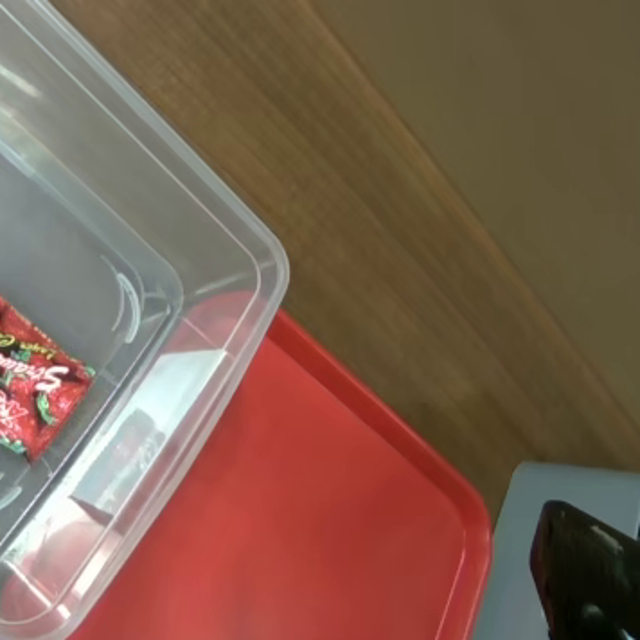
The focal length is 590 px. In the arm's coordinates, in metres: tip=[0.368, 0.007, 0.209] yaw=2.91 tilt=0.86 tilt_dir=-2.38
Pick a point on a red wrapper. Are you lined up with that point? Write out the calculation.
Red wrapper: at (20, 383)
Spot straight below the gripper: (1, 482)
Gap right in the image ≈ 0.002 m
Gap up in the image ≈ 0.046 m
Image right, in the arm's axes = (cos(yaw), sin(yaw)) = (cos(2.91), sin(2.91)) = (-0.973, 0.230)
Image up, in the arm's axes = (-sin(yaw), cos(yaw)) = (-0.230, -0.973)
Move = gap right × image right + gap up × image up = 0.002 × (-0.973, 0.230) + 0.046 × (-0.230, -0.973) = (-0.013, -0.044) m
New position = tip + move = (0.368, 0.007) + (-0.013, -0.044) = (0.355, -0.037) m
Length of the move = √((-0.013)² + (-0.044)²) = 0.046 m
Lined up (within 0.02 m)? 0.046 ≥ 0.02, so no
